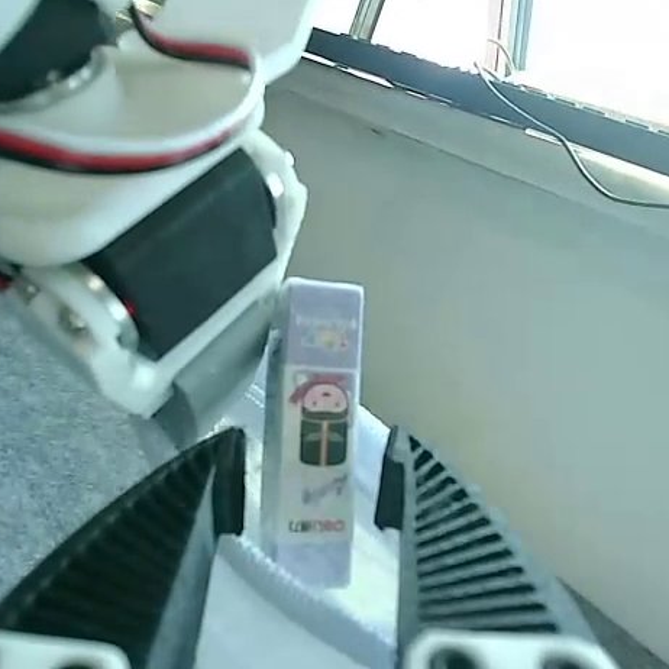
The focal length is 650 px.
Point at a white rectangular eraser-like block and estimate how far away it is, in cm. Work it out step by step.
Position in the image: (314, 351)
Edge pixels: (304, 582), (317, 281)
Apparent span = √((317 − 304)² + (582 − 281)²) = 301 px
Real span ≈ 5.8 cm
Distance from the camera = focal length × real span ÷ apparent span = 650 × 5.8 ÷ 301 = 12.5 cm
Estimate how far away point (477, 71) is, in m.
0.467
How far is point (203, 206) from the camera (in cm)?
9.9
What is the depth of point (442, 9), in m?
0.888
